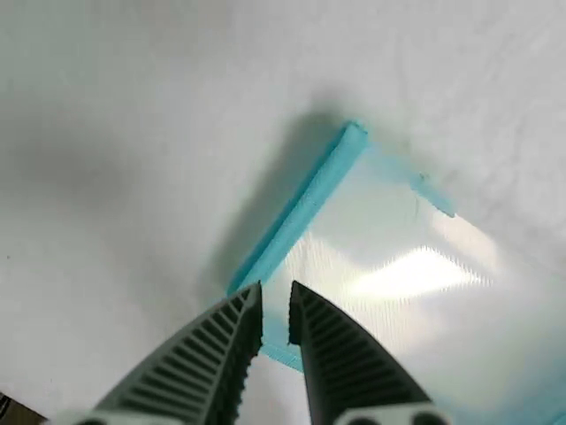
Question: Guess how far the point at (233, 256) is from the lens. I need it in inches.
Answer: ~9.1 inches

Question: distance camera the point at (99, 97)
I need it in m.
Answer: ~0.202 metres

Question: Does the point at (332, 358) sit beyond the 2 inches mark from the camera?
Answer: yes

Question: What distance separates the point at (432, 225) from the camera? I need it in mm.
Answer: ~219 millimetres

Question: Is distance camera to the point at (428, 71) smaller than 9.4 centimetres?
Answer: no

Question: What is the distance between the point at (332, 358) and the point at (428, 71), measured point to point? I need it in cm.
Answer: ~15.0 centimetres

